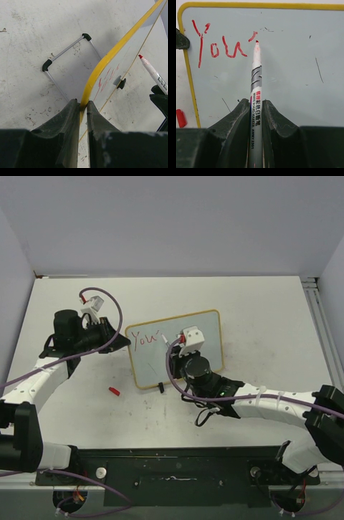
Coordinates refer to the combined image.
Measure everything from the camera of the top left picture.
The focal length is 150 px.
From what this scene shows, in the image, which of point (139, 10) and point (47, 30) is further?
point (139, 10)

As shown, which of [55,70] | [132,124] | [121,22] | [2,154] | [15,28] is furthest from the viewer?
[121,22]

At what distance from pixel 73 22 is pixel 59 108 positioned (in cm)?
20.3

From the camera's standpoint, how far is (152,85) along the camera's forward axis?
1.781 feet

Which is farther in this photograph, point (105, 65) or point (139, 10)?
point (139, 10)

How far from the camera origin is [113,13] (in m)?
0.462

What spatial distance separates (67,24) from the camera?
0.348 metres

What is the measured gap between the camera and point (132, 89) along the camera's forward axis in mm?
462

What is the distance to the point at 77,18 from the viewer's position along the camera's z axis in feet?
1.213

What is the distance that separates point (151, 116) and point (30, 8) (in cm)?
47.5

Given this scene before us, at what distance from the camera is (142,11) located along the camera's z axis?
22.58 inches

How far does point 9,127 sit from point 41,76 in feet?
0.346

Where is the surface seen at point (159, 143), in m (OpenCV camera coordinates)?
(0.016, 0.013, 0.031)

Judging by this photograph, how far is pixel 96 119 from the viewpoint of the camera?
0.093 metres

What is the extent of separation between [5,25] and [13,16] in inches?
0.94

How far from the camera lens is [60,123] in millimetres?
87

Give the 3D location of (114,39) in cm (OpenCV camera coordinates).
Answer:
(9.1, -13.1, 44.5)
